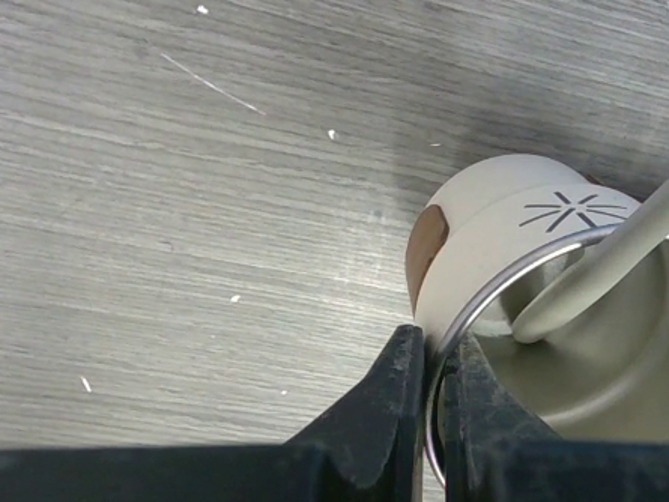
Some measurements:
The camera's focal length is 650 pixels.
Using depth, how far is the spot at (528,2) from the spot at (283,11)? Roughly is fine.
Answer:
8 cm
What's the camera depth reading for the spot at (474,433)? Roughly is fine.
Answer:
8 cm
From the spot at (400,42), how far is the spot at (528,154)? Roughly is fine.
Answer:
6 cm
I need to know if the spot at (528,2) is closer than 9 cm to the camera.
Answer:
no
